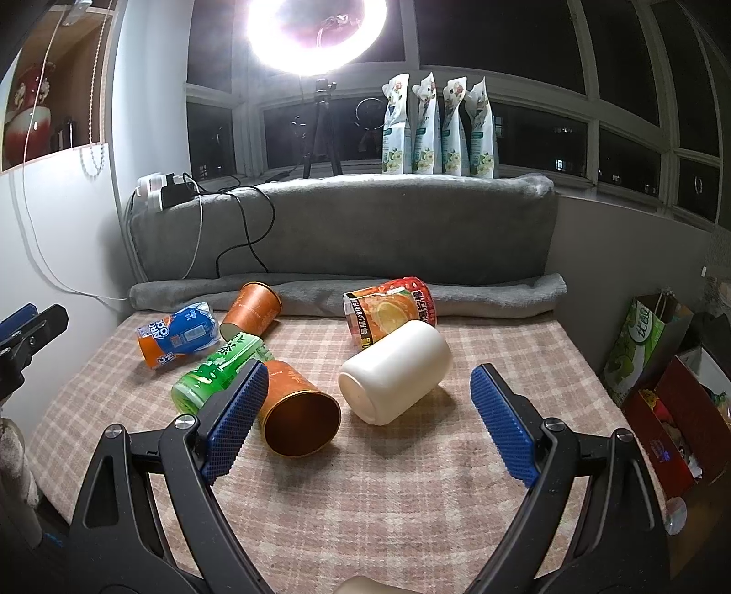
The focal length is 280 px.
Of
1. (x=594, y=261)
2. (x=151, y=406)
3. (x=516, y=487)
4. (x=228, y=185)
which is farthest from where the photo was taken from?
(x=228, y=185)

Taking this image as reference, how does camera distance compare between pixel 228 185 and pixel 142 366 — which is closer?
pixel 142 366

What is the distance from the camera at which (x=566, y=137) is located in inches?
36.83

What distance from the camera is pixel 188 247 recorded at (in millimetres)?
466

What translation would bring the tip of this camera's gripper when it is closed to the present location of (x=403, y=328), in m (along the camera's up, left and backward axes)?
(-0.003, -0.035, -0.153)

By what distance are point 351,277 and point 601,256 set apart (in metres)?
0.478

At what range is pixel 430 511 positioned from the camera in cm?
16.5

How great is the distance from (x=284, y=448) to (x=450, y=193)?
38.7 centimetres

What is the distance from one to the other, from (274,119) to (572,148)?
1400 mm

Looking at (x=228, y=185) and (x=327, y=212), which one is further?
(x=228, y=185)

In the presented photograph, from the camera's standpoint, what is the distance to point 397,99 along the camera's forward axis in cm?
47.6

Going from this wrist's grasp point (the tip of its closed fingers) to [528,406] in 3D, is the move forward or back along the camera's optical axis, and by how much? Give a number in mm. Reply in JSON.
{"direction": "back", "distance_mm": 51}

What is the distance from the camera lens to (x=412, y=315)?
1.040 feet

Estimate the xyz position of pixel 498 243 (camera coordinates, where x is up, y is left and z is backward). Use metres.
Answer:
(0.073, -0.210, -0.414)

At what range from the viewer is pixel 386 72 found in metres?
0.891

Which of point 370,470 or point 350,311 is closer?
point 370,470

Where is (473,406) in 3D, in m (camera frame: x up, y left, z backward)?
(-0.124, -0.111, -0.262)

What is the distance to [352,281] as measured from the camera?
432 mm

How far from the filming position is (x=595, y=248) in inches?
15.41

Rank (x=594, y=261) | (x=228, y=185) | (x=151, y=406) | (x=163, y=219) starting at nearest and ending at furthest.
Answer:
(x=151, y=406), (x=594, y=261), (x=163, y=219), (x=228, y=185)

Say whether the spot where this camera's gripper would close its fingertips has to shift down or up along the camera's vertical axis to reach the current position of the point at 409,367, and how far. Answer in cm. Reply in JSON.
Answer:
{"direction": "down", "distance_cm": 3.3}

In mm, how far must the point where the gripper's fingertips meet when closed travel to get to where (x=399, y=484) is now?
142

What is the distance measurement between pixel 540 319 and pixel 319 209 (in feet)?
1.266

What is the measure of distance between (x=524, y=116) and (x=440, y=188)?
1.010m

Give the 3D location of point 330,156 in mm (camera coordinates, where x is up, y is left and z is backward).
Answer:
(239, 66, -465)

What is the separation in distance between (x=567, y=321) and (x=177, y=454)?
0.616 meters

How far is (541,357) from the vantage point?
0.311 meters
